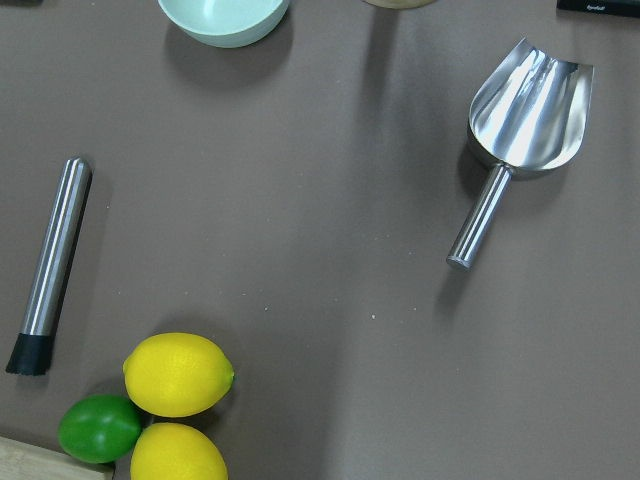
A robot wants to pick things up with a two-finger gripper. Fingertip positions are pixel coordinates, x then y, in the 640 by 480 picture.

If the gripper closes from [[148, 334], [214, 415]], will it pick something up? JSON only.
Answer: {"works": true}

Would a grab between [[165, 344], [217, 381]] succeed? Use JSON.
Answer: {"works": false, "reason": "too_narrow"}

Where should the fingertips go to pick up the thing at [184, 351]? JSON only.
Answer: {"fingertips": [[172, 320], [190, 428]]}

